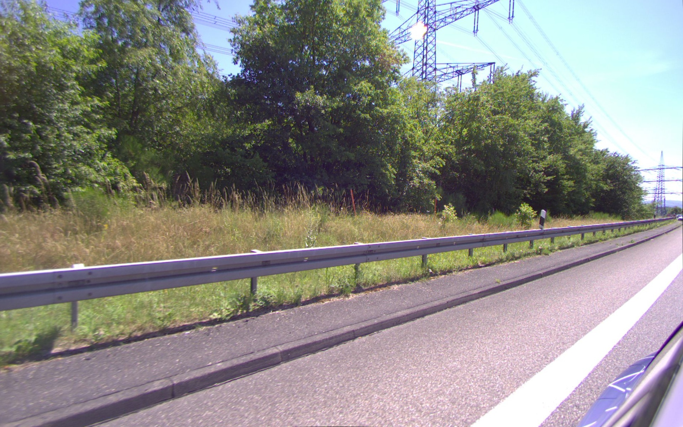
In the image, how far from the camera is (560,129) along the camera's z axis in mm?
36478

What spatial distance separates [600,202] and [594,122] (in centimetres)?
1302

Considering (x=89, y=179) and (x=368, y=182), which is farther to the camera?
(x=368, y=182)

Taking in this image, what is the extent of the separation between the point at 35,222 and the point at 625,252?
1722 cm

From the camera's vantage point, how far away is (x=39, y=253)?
580 centimetres

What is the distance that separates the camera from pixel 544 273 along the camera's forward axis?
8.05m

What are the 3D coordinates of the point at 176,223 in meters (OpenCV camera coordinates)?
(-3.72, 0.32, 8.21)

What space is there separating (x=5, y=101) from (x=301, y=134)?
9.38 m

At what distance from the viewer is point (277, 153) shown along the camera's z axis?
532 inches

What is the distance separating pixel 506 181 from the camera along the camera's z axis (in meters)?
24.9

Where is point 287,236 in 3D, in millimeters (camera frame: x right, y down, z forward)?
(-1253, 657, 9021)

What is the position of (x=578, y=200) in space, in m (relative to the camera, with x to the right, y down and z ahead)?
(25.63, -0.91, 37.39)

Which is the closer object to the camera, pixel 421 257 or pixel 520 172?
pixel 421 257

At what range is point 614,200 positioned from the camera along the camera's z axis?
46.6 m

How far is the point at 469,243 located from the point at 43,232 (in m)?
8.32

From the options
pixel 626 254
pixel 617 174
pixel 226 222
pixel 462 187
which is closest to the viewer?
pixel 226 222

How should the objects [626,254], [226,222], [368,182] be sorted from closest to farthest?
[226,222] → [626,254] → [368,182]

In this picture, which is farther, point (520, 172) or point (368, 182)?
point (520, 172)

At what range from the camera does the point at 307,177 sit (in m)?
13.9

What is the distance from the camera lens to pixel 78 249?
5.95 meters

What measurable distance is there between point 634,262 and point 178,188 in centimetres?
1398

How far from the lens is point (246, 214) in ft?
31.4

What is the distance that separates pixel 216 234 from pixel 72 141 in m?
4.35
